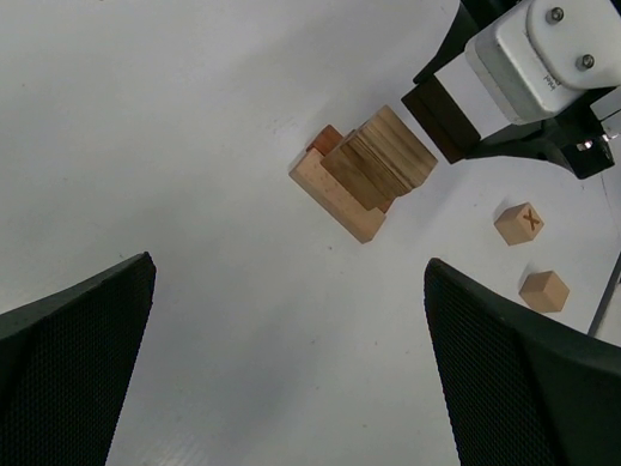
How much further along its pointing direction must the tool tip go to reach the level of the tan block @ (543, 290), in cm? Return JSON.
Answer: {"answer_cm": 15.1}
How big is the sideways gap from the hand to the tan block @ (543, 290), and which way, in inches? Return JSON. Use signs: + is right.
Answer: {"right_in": 9.4}
